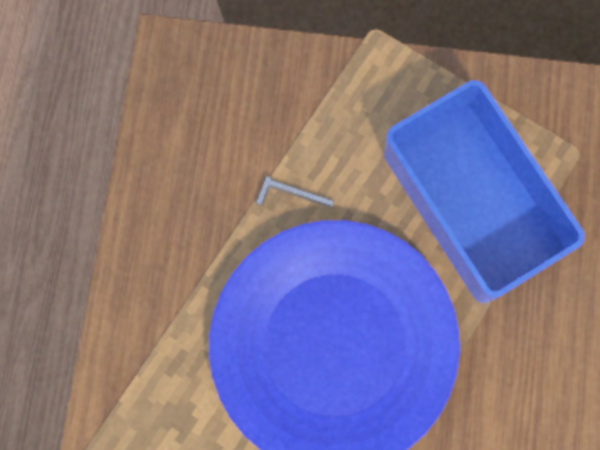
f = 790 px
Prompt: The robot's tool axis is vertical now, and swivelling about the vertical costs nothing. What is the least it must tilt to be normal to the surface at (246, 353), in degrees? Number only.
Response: 21

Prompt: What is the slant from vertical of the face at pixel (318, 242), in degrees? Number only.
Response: 66

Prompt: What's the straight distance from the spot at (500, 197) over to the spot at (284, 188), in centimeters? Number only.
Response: 21.1

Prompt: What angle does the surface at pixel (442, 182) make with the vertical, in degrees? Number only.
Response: 90

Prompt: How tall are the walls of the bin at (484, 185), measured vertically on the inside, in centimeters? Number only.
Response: 5.7

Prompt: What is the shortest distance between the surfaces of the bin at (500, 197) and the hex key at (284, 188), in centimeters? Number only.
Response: 6.5

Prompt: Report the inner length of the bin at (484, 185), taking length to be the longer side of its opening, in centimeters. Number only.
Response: 17.3

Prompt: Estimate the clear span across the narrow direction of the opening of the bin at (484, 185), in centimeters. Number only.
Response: 9.7

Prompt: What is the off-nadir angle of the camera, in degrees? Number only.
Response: 11

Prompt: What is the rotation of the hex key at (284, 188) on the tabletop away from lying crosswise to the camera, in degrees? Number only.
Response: 20

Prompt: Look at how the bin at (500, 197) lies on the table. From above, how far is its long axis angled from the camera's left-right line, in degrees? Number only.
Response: 59

